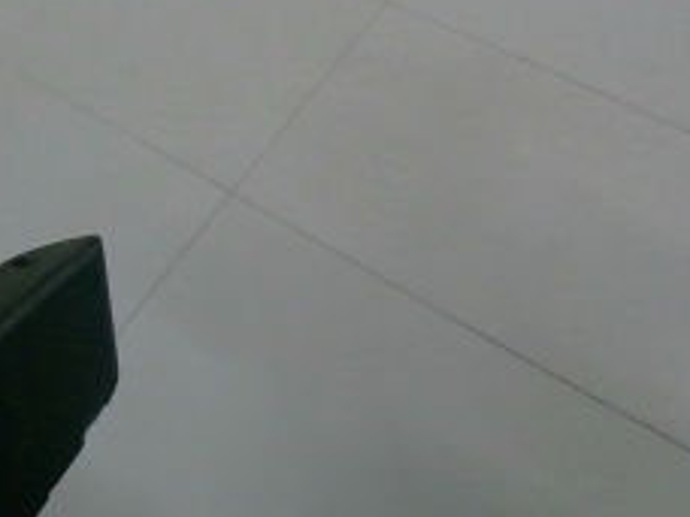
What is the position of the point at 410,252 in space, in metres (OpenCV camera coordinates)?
(0.020, -0.002, 0.195)

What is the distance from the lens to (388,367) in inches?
7.16

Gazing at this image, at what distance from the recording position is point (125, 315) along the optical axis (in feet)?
0.64

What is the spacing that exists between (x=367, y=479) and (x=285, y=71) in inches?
5.34

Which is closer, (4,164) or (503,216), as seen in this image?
(503,216)

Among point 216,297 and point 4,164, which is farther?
point 4,164

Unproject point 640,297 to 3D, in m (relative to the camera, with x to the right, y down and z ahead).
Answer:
(0.084, 0.011, 0.183)

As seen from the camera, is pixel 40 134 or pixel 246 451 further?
pixel 40 134

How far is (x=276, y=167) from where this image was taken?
0.691 ft

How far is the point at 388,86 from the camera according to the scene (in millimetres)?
220

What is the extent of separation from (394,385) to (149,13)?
164mm

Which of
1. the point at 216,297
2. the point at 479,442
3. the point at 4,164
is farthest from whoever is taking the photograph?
the point at 4,164

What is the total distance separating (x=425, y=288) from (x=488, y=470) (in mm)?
52

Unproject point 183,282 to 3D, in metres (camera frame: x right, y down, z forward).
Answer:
(-0.048, 0.007, 0.197)

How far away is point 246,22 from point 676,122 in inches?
5.96

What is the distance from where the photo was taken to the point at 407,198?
20.2 cm

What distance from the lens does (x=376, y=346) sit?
0.18 metres

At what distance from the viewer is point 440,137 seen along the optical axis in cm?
21.0

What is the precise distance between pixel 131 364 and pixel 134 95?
0.311 ft

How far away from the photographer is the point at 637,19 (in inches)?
8.76

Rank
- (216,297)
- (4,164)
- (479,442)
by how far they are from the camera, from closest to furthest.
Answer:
(479,442) → (216,297) → (4,164)

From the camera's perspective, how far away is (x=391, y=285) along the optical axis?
7.53 inches

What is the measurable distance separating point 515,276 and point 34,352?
5.53 inches
